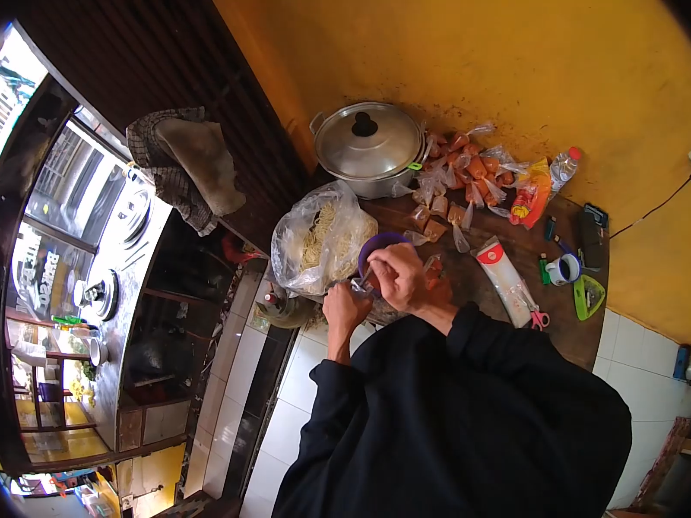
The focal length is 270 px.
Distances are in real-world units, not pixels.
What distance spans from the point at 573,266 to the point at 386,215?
525 mm

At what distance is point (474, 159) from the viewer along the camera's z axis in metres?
0.59

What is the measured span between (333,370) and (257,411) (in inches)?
48.08

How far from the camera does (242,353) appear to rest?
1.45 meters

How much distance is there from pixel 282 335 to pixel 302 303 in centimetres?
27.2

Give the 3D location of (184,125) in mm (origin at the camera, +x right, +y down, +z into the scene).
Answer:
(-265, -220, 339)

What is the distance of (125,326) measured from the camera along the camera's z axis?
0.96 m

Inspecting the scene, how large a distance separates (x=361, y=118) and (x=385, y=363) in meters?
0.51

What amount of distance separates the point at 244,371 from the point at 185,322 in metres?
0.68

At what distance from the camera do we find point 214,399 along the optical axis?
4.833 feet

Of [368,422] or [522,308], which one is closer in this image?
[368,422]

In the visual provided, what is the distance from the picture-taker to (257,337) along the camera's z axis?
1.45m

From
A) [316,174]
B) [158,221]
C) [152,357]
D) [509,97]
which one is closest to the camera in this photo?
[509,97]

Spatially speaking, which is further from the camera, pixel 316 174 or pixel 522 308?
pixel 316 174

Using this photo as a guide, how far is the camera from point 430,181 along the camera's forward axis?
0.59m

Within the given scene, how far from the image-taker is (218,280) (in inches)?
65.94

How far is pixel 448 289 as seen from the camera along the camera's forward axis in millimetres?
551

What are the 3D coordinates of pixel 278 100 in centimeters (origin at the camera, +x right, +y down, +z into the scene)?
(-20.1, -47.9, 68.4)

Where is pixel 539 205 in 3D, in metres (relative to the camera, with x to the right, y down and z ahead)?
(0.495, -0.139, 0.538)

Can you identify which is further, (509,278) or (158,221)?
(158,221)

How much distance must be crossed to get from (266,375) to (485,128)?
149.7cm

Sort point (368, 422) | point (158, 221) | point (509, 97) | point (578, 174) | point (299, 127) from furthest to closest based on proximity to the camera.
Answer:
point (158, 221), point (299, 127), point (578, 174), point (509, 97), point (368, 422)

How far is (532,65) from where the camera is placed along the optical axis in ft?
1.01
